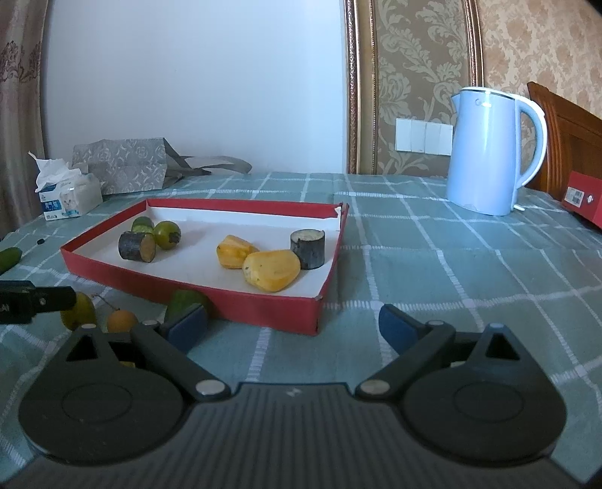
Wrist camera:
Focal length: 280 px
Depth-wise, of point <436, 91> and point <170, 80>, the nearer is point <436, 91>.
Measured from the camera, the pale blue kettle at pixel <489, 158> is 395 millimeters away.
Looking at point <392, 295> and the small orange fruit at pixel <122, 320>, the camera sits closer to the small orange fruit at pixel <122, 320>.
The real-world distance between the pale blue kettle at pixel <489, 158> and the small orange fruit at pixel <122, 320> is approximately 564 millimeters.
